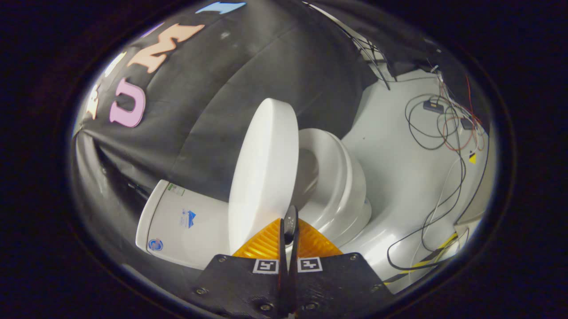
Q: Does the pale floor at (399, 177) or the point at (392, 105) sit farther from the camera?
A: the point at (392, 105)
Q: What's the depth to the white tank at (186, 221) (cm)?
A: 34.4 cm
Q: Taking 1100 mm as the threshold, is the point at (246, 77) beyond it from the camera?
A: no
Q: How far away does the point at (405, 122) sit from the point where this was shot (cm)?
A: 42.0 cm
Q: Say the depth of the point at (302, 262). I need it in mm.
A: 65 mm
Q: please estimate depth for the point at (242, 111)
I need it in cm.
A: 56.4 cm
